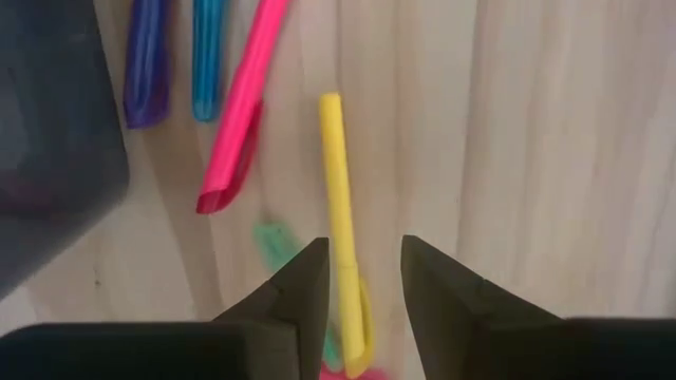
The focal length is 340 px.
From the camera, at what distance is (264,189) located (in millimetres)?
156

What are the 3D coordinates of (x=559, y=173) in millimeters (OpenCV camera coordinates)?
(104, -9, 158)

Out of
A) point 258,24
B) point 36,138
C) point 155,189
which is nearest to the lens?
point 36,138

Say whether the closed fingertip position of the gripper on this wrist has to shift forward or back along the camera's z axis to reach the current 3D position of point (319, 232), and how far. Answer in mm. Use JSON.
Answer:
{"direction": "forward", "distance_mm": 53}

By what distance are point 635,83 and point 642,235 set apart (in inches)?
2.94

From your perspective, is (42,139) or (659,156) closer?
(42,139)

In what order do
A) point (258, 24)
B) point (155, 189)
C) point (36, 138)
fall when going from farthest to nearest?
point (155, 189) → point (258, 24) → point (36, 138)

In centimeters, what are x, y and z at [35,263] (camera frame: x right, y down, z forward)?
(-8.5, 2.0, 9.6)

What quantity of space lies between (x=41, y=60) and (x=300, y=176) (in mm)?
97

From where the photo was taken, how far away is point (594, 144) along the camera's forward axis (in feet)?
0.504

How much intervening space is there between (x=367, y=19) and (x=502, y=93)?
67mm

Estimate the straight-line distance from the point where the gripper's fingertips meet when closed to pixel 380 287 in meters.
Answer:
0.072

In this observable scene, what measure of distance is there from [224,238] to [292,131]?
2.34 inches

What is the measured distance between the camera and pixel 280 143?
0.152 meters

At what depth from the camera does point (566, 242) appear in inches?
6.61

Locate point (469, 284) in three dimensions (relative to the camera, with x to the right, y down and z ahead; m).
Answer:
(0.029, 0.020, 0.072)

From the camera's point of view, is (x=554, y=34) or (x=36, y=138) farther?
(x=554, y=34)

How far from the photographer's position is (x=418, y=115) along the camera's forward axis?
0.151 m

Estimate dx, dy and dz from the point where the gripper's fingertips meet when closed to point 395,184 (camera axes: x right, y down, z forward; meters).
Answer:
(0.018, -0.022, 0.051)

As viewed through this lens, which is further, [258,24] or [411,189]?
[411,189]

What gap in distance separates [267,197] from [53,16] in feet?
0.318

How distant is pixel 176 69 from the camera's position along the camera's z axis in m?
0.139

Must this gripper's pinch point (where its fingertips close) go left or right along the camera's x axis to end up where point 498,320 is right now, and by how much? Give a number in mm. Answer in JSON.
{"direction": "right", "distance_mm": 18}

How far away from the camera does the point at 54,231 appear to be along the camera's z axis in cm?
10.2

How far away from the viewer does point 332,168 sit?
146 mm

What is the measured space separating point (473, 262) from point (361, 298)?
0.059 metres

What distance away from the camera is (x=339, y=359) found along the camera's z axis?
0.574 feet
